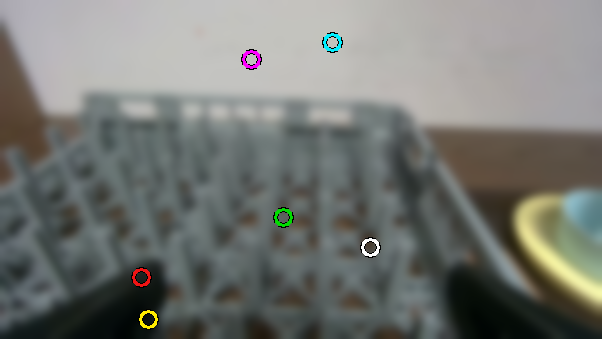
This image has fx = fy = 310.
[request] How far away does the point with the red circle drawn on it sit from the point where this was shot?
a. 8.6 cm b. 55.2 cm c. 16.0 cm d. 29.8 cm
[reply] a
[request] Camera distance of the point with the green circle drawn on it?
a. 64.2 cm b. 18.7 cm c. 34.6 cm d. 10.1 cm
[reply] c
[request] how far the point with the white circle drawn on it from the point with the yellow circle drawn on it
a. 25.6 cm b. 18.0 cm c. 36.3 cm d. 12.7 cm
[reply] a
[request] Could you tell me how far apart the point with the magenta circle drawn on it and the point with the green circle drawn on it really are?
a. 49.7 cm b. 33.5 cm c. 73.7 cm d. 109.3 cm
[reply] b
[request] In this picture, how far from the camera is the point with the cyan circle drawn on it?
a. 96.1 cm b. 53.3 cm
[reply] b
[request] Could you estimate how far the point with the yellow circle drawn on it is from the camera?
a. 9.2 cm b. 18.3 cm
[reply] a
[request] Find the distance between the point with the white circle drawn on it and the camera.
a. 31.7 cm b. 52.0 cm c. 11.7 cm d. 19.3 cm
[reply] a
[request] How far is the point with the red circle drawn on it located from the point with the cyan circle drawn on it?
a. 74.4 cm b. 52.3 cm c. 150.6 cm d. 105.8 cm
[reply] b
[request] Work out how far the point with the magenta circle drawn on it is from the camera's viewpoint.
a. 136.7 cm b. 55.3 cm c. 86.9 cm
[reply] b
